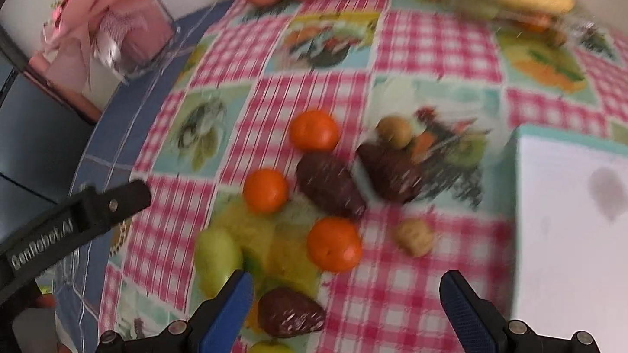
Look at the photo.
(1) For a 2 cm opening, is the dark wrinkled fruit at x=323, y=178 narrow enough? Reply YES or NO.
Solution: NO
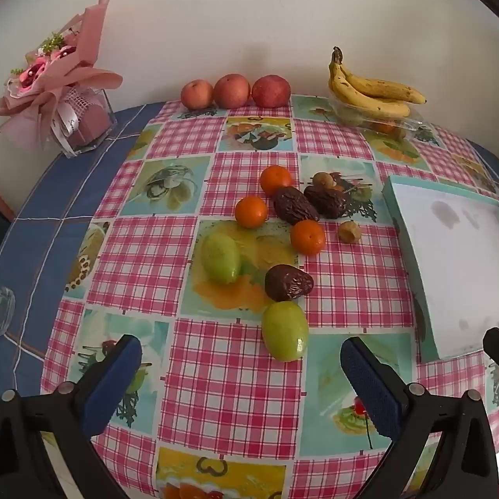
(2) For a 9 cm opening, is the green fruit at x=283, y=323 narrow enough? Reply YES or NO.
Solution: YES
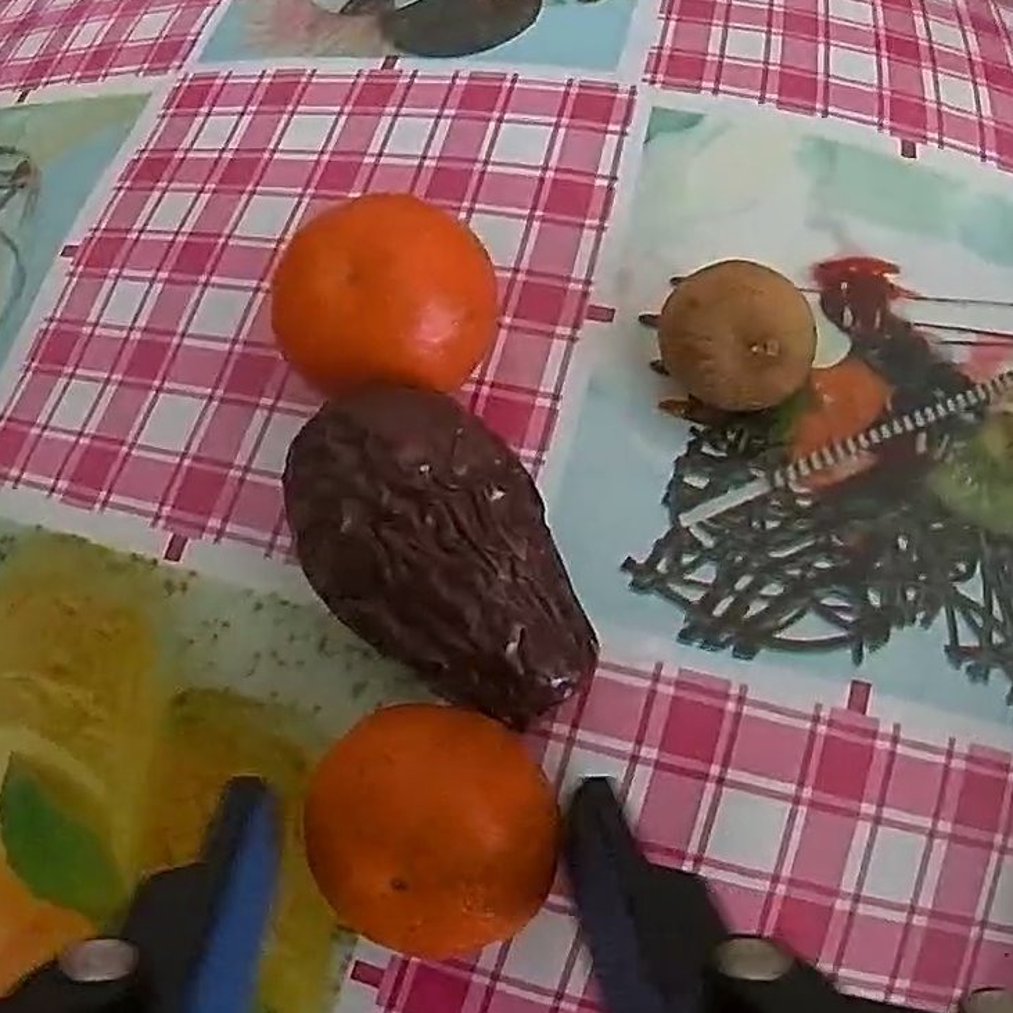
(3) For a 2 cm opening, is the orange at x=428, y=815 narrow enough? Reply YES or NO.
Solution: NO
